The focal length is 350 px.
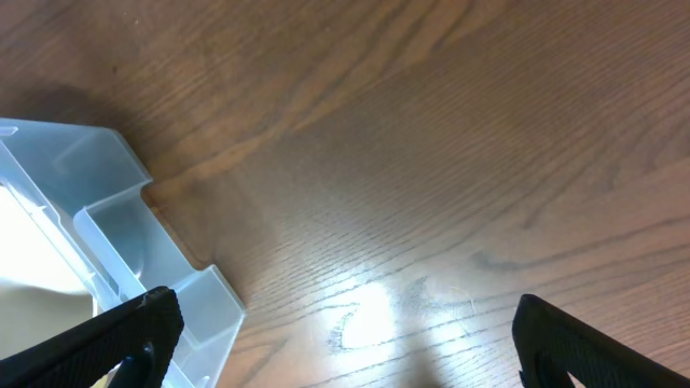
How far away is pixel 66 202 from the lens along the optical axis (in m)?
0.245

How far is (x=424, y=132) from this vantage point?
309 millimetres

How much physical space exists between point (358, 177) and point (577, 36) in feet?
0.701

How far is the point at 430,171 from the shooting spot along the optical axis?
31.5 centimetres

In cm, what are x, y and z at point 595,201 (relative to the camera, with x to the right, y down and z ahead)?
(22.5, 0.7, 30.7)

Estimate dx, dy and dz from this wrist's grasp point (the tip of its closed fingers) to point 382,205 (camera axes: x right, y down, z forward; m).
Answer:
(0.038, -0.023, 0.231)

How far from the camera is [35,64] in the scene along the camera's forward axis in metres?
0.329

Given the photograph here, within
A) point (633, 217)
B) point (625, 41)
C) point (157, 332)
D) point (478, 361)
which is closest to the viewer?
point (157, 332)

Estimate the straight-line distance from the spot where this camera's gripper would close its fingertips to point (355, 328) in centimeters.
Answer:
27.8

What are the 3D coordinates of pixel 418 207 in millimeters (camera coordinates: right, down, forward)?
(71, 14, 323)

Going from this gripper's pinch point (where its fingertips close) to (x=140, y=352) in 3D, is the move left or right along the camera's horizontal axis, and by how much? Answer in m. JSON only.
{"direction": "left", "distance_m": 0.048}

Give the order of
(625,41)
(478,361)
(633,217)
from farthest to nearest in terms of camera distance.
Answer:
(478,361) → (633,217) → (625,41)

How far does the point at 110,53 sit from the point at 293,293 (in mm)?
286

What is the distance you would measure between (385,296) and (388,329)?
0.116 ft

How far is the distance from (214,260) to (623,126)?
39.3 cm

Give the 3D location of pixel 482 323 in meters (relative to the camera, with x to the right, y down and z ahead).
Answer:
(0.137, 0.128, 0.339)

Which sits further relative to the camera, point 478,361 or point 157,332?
point 478,361

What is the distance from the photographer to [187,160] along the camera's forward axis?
1.097ft

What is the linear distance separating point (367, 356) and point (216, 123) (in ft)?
0.903

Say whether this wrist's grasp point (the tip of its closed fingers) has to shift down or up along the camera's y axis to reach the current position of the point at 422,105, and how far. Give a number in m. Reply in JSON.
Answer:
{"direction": "up", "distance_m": 0.111}

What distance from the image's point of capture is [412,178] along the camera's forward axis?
1.043 ft

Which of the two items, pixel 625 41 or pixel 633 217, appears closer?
pixel 625 41

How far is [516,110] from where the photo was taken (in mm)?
298

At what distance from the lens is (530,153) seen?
0.304 meters

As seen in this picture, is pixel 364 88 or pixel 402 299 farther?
pixel 402 299

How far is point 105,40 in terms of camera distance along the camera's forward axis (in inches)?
12.53

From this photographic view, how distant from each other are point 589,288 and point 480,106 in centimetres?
19.9
